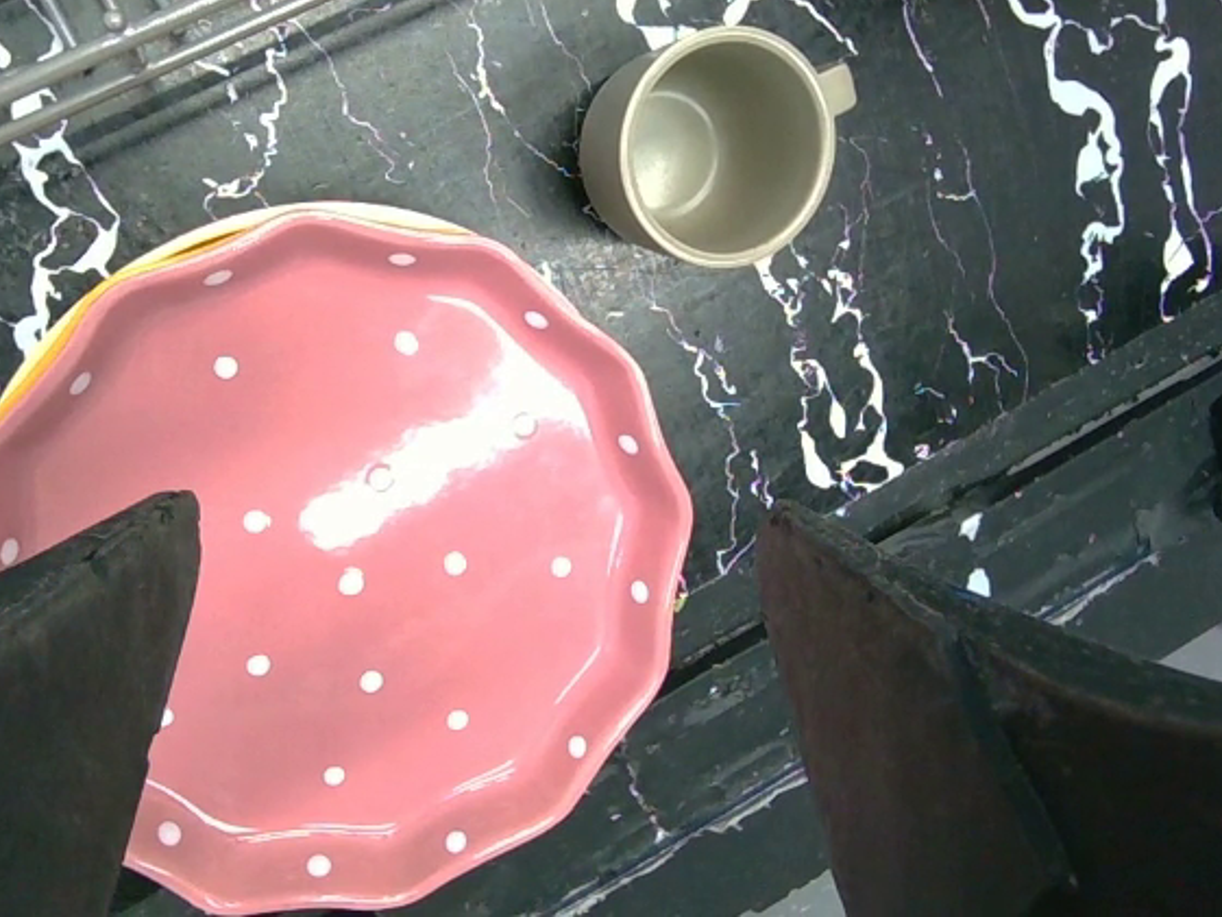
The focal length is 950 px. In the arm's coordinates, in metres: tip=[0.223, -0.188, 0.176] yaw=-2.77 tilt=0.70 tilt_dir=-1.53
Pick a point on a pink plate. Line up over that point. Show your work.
Pink plate: pixel (347, 377)
Spot straight below the gripper: (366, 378)
Gap right in the image ~ -0.005 m
Gap up in the image ~ 0.000 m
Image right, in the arm's axes = (cos(yaw), sin(yaw)) = (cos(-2.77), sin(-2.77)) = (-0.932, -0.363)
Image up, in the arm's axes = (-sin(yaw), cos(yaw)) = (0.363, -0.932)
Move = gap right * image right + gap up * image up = -0.005 * (-0.932, -0.363) + 0.000 * (0.363, -0.932) = (0.005, 0.002) m
New position = tip + move = (0.223, -0.188) + (0.005, 0.002) = (0.228, -0.186) m
Distance to move = sqrt(0.005**2 + 0.002**2) = 0.005 m
Already lined up (within 0.02 m)? 0.005 < 0.02, so yes
